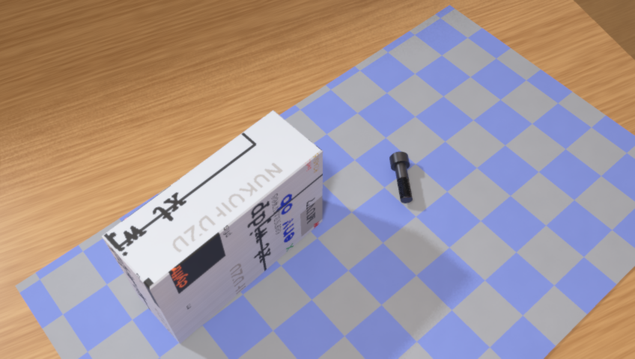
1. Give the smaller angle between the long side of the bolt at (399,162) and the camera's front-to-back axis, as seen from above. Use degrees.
4°
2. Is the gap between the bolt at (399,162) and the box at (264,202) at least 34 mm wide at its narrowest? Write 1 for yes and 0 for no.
1
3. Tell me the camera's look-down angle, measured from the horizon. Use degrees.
57°
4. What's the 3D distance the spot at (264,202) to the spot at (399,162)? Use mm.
120 mm
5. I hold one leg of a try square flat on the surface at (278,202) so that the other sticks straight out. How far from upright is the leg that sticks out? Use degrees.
90°
